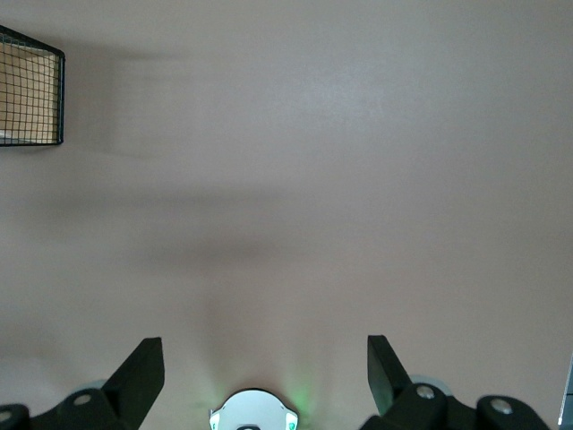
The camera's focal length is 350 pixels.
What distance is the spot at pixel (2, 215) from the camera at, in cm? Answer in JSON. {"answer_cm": 64.2}
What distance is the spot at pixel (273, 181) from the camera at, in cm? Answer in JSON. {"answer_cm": 63.6}
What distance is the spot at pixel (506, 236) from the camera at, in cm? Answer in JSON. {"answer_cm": 65.9}
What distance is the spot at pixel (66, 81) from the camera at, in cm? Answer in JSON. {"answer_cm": 59.3}
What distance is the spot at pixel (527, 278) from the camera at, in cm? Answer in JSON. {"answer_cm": 67.8}
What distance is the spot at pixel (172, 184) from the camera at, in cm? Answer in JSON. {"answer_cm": 63.5}
